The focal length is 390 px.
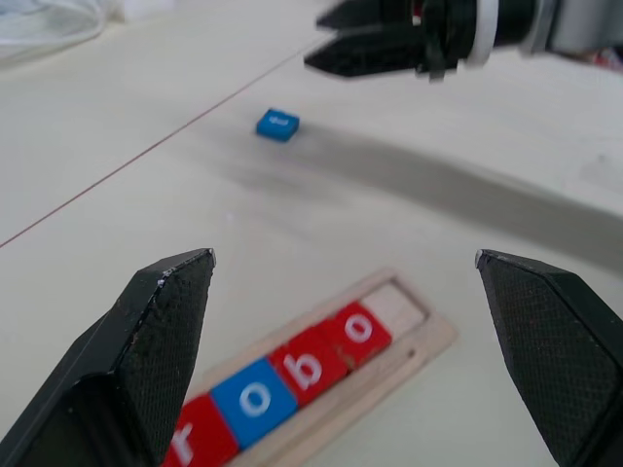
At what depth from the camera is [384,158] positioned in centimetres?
33.2

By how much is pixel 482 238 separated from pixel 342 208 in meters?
0.103

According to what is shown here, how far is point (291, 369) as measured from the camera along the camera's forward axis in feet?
0.636

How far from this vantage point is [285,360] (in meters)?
0.196

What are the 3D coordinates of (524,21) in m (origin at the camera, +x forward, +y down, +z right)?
(0.217, -0.123, 0.122)

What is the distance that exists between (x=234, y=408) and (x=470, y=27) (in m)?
0.236

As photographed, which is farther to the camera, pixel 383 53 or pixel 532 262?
pixel 383 53

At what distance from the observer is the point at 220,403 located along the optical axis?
7.05 inches

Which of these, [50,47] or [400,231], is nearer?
[400,231]

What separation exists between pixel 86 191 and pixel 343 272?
7.46 inches

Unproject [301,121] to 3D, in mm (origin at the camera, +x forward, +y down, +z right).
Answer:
(357, -106, -9)

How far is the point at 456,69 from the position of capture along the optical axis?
9.16 inches

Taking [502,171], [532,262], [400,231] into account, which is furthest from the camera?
[502,171]

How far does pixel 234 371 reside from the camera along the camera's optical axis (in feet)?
0.633

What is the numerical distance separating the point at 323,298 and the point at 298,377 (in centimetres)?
5.5

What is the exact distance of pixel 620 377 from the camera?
5.7 cm

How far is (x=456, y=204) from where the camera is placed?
299mm

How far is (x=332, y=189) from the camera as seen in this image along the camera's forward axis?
299 millimetres

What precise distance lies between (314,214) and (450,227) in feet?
0.326

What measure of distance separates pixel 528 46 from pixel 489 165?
5.01 inches

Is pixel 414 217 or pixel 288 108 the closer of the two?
pixel 414 217

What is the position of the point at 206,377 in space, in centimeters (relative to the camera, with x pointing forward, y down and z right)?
(19.0, 7.1, -5.2)

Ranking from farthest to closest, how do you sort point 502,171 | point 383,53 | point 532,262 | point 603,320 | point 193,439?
point 502,171 > point 383,53 > point 193,439 > point 532,262 > point 603,320
